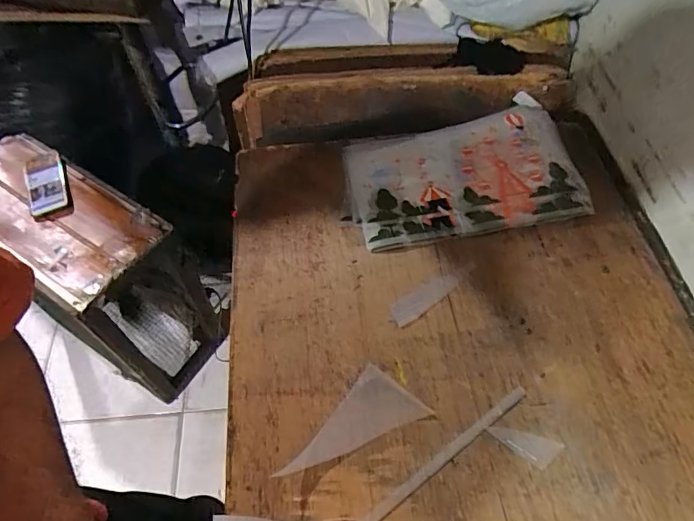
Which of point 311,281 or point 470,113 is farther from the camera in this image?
point 470,113

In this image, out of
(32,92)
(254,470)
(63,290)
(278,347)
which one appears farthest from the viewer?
(32,92)

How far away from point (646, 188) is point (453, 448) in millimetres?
527

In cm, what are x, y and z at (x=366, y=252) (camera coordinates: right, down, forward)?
(2.8, -1.2, 69.7)

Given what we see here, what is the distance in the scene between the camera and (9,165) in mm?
1030

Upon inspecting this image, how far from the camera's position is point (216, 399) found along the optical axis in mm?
1338

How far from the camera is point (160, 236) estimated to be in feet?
3.099

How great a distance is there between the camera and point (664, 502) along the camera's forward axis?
52.4 cm

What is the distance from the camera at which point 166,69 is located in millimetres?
1604

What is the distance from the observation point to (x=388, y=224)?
2.376 feet

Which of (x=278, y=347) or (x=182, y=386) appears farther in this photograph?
(x=182, y=386)

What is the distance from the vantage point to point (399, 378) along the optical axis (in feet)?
1.954

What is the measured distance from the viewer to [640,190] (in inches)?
30.18

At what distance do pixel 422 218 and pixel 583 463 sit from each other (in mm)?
378

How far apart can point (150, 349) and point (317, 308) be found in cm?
86.8

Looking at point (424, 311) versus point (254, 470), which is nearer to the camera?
point (254, 470)

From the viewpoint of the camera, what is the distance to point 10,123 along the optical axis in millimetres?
1214

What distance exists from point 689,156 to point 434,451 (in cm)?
53.8

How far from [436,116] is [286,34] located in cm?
32.3

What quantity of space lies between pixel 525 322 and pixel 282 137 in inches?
20.06

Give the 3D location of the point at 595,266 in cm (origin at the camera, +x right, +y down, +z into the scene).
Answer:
(35.6, 0.9, 68.7)

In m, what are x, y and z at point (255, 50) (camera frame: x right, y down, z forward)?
(-0.170, -0.390, 0.892)

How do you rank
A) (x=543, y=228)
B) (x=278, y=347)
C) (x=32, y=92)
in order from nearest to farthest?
(x=278, y=347) → (x=543, y=228) → (x=32, y=92)
